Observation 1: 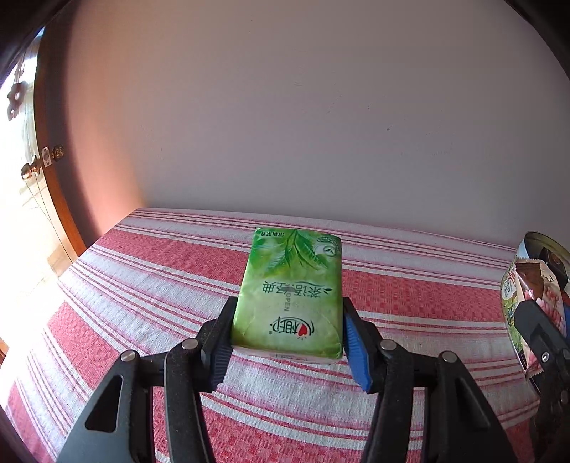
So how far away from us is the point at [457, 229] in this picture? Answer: The camera is 27.0 cm from the point at [457, 229].
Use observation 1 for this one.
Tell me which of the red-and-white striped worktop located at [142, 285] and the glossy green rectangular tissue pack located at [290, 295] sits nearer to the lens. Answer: The glossy green rectangular tissue pack sits closer.
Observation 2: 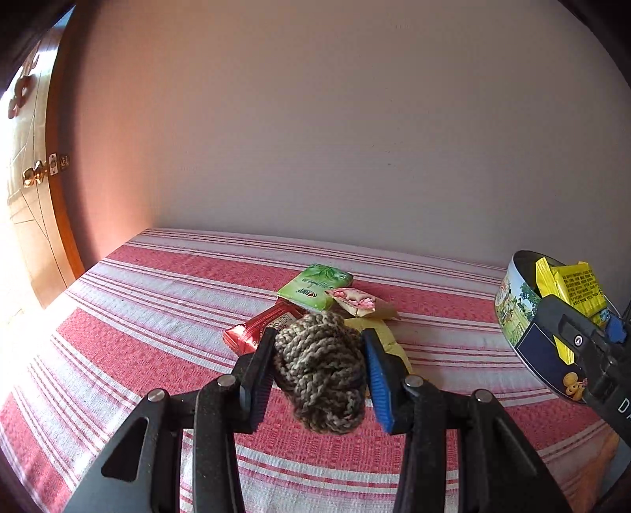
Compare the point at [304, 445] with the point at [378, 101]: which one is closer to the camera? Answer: The point at [304, 445] sits closer.
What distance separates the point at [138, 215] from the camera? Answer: The camera is 45.1 cm from the point at [138, 215].
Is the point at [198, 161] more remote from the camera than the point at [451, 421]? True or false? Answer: true
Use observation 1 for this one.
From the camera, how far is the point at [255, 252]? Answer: Roughly 11.9 cm.
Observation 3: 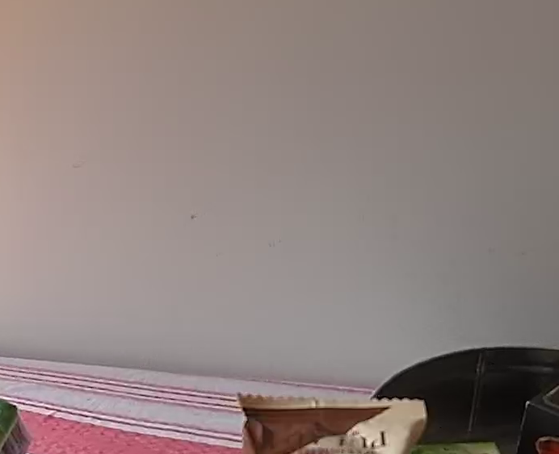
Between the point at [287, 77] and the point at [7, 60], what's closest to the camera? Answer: The point at [287, 77] sits closer.
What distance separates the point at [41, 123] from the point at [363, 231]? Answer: I get 32.4 cm.
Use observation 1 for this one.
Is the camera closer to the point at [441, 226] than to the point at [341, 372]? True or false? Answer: false
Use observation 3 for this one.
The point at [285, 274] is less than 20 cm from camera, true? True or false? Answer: false
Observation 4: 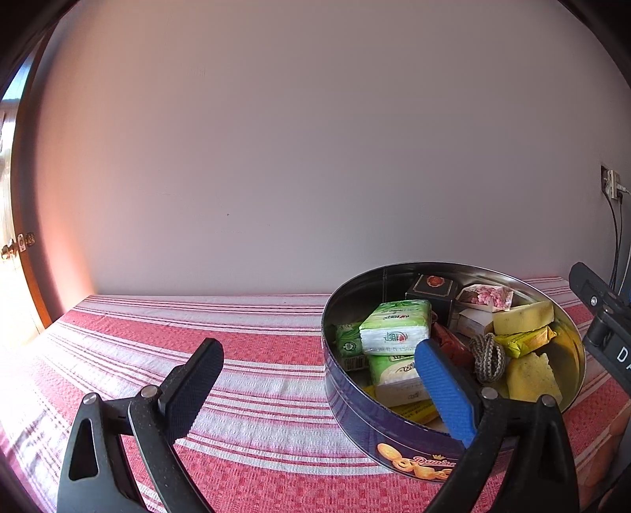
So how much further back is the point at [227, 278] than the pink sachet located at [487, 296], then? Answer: Approximately 17.4 cm.
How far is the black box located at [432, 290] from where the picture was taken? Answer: The camera is 25.6 cm from the black box located at [432, 290].
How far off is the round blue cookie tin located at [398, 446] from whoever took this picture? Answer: Looks like 10.8 cm.
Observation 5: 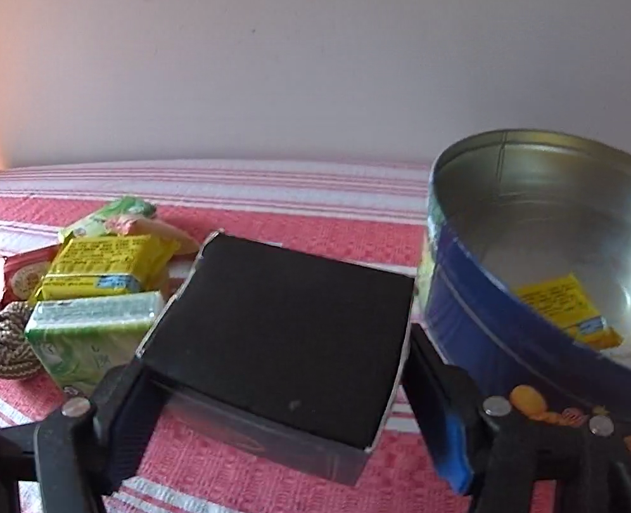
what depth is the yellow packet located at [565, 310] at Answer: The yellow packet located at [565, 310] sits about 18.0 cm away.
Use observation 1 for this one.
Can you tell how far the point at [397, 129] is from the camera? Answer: That's 22.8 cm.
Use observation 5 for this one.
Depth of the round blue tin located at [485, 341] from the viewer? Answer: Maybe 15.7 cm.
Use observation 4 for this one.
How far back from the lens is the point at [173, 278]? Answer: About 41.6 cm.
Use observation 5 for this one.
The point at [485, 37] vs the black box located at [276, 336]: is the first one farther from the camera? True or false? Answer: true
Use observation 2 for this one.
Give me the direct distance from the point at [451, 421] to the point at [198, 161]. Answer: Estimated: 47.9 cm.
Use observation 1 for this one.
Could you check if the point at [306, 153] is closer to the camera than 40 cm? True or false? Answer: true
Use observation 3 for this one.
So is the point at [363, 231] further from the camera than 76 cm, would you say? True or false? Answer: false
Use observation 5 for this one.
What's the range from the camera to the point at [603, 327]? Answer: Somewhere near 16.4 cm.
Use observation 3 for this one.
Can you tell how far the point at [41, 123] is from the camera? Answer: 44.5 cm or so.
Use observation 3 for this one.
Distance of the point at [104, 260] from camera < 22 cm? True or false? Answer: false
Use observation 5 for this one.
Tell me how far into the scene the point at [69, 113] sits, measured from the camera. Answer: Its depth is about 42.1 cm.
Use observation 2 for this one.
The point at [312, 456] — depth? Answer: I'd say 12.5 cm.
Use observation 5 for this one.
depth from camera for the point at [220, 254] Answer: About 11.1 cm.
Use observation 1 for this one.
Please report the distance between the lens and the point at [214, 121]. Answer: It's roughly 28.4 cm from the lens.
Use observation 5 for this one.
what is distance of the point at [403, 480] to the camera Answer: The depth is 14.4 cm.
